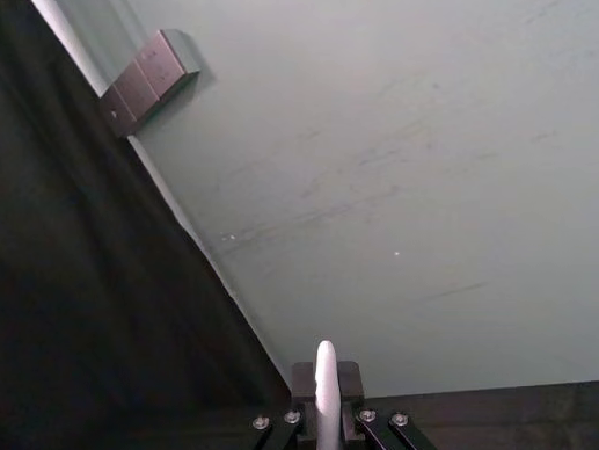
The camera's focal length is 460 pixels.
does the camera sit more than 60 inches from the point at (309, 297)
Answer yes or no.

No.

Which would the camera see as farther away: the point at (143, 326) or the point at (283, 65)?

The point at (143, 326).

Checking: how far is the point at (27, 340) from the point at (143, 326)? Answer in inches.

8.1 inches.

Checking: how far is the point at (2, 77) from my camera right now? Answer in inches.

32.7 inches.

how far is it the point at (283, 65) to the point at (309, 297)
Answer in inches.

17.4 inches.

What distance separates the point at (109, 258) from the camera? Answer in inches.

35.6 inches.

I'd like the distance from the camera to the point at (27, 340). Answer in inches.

32.3 inches.

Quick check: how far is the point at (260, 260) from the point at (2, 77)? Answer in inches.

23.6 inches.

